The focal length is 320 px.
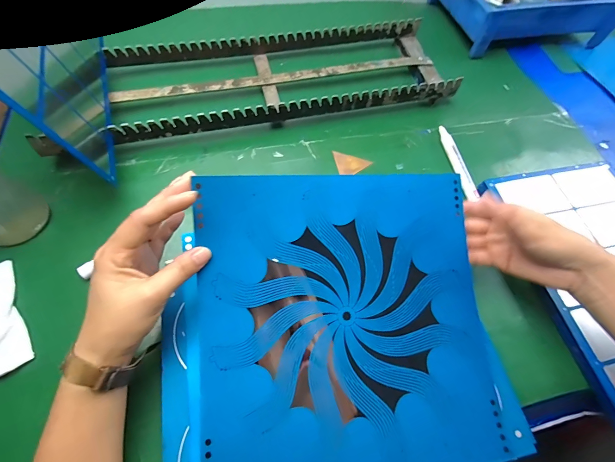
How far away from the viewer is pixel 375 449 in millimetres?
261

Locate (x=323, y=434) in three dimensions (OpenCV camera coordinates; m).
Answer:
(0.013, 0.168, 0.261)

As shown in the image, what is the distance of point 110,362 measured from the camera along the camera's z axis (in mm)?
231

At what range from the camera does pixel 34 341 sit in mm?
314

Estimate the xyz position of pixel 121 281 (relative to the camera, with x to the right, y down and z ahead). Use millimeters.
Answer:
(-136, 37, 232)

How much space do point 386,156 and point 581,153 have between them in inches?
11.61

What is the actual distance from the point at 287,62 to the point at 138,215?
42.6 cm

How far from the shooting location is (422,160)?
444mm

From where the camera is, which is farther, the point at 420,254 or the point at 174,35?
the point at 174,35

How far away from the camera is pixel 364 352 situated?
283 millimetres

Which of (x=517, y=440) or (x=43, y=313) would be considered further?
(x=43, y=313)

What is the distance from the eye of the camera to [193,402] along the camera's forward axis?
0.270 metres

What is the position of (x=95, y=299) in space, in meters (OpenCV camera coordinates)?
(-0.155, 0.050, 0.231)

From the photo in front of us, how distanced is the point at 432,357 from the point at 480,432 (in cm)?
6.8

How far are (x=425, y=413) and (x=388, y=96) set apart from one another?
1.300 feet

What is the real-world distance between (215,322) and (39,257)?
242 mm

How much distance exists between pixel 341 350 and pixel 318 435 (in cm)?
6.9

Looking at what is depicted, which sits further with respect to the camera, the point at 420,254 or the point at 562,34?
the point at 562,34

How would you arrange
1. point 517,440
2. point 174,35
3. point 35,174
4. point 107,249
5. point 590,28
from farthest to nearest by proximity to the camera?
1. point 590,28
2. point 174,35
3. point 35,174
4. point 517,440
5. point 107,249

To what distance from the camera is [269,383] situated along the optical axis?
26.8cm

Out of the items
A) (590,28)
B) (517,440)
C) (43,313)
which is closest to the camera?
(517,440)

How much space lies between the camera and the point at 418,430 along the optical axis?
10.53 inches

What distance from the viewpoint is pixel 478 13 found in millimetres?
518
